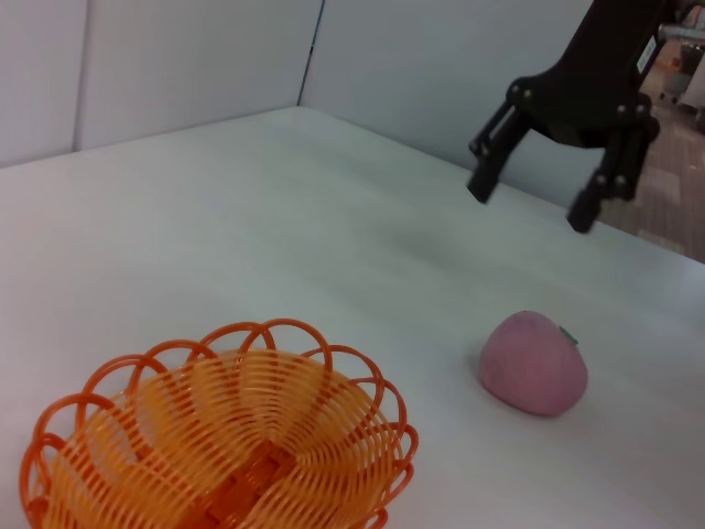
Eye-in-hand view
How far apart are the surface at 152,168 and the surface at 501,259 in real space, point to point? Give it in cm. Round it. 31
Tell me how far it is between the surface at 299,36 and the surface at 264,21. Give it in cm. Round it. 8
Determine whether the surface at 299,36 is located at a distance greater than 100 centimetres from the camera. nope
